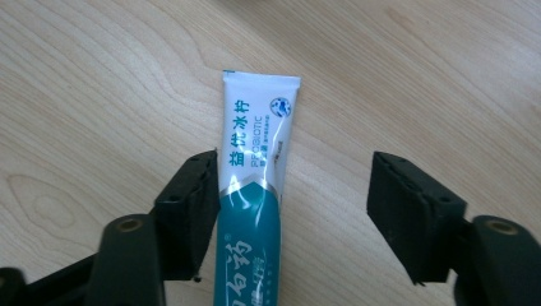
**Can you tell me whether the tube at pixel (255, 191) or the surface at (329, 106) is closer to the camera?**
The tube at pixel (255, 191).

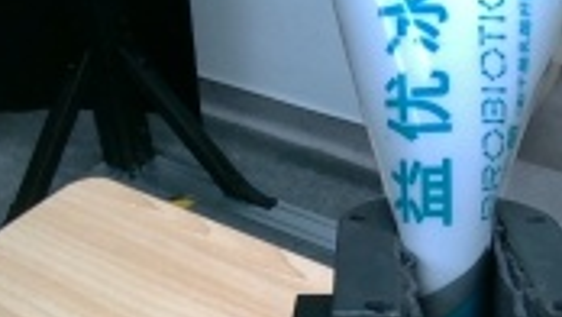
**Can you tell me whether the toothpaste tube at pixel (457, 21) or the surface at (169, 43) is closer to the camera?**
The toothpaste tube at pixel (457, 21).

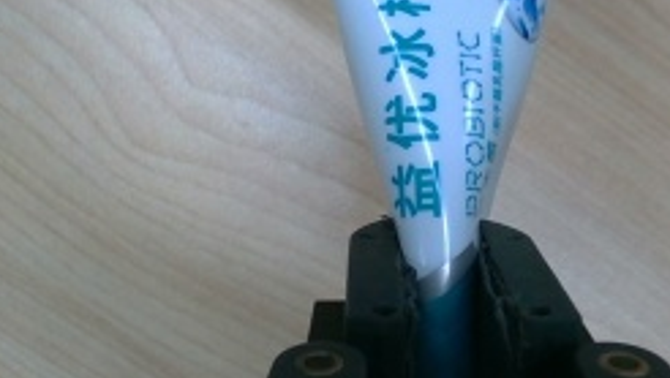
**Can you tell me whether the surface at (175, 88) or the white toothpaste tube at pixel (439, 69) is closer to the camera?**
The white toothpaste tube at pixel (439, 69).

